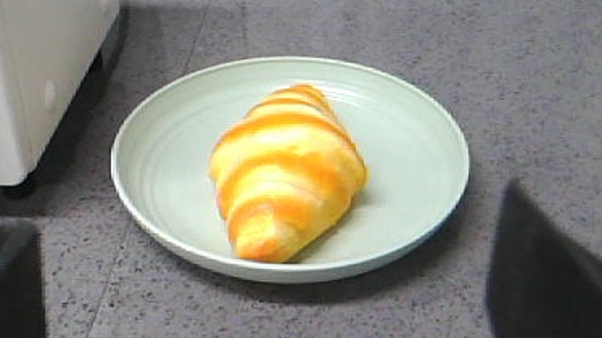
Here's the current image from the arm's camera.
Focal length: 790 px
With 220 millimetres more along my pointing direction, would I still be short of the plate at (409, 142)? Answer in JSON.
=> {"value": true}
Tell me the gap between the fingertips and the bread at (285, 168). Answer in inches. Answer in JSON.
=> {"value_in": 10.9}
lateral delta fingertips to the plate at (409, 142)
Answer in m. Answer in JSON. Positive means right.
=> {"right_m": 0.090}
